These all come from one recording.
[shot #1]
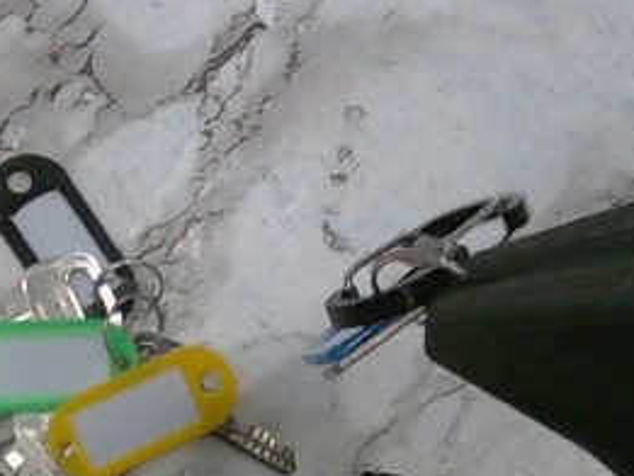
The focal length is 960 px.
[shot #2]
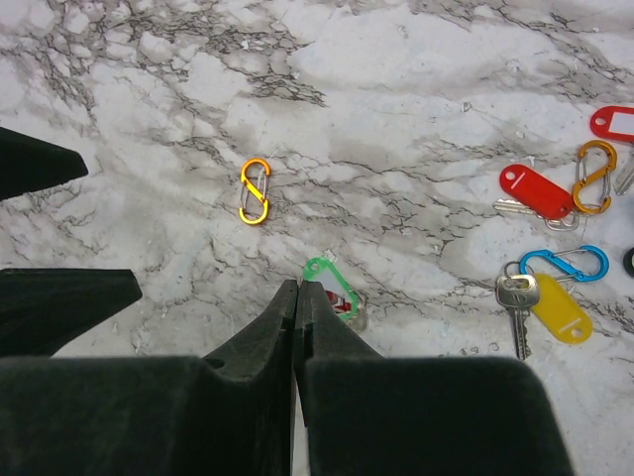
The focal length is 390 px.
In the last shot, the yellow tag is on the right.
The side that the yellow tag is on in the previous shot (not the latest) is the left.
